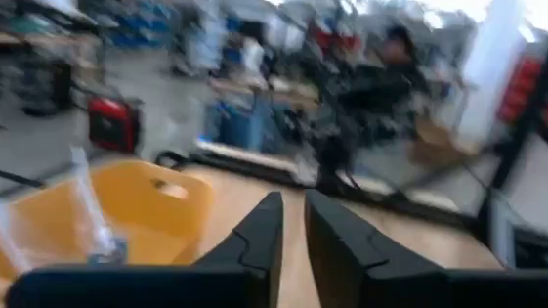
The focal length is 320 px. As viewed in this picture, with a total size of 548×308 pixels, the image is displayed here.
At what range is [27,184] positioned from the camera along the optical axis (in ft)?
6.953

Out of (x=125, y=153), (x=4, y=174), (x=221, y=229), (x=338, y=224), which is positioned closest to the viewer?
(x=338, y=224)

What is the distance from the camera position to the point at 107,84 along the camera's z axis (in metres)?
4.527

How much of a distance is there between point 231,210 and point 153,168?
0.207 meters

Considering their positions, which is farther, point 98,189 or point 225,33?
point 225,33

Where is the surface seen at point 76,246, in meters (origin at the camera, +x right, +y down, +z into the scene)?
(-0.282, 0.132, 0.439)

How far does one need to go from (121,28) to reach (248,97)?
3.376m

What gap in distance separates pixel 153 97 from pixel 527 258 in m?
4.620

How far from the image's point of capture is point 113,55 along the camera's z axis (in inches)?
186.46

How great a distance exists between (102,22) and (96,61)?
56.1 centimetres

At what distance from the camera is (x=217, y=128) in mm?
2775

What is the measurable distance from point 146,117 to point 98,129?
978 millimetres

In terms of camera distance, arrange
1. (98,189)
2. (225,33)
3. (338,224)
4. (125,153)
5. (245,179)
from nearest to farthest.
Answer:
(338,224), (98,189), (245,179), (125,153), (225,33)

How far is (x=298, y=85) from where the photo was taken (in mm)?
2658

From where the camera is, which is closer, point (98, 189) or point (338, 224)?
point (338, 224)

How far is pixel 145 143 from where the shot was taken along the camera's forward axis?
3.089 m

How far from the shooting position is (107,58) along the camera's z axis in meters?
4.684

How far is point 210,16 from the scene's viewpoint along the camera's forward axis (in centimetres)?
438.7

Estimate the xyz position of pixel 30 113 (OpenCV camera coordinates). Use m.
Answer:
(-2.684, -0.442, 3.340)

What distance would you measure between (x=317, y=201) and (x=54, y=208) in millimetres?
426

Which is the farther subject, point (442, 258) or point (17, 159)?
point (17, 159)

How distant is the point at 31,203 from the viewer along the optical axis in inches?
14.31

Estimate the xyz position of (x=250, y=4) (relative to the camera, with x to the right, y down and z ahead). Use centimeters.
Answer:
(-31.8, -201.1, 419.7)
